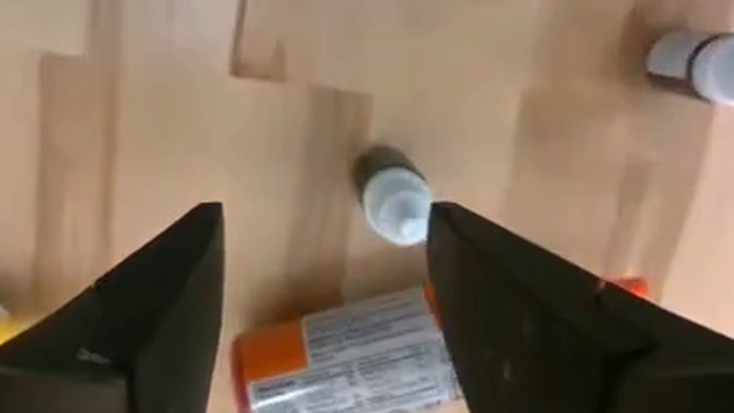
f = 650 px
In gripper coordinates, the offset from the fingertips to the small bottle at (x=733, y=70) is 4 inches to the right, 1 inch up and 2 inches forward.
